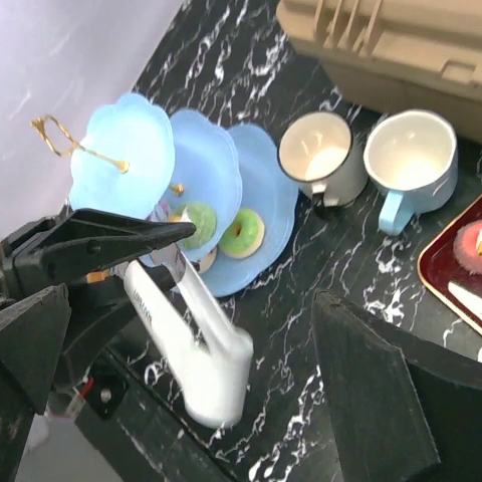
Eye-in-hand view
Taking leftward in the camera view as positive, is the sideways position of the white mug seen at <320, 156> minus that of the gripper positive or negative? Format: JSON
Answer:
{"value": "negative"}
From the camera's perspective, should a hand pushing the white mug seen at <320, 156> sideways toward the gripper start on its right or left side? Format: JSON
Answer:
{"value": "right"}
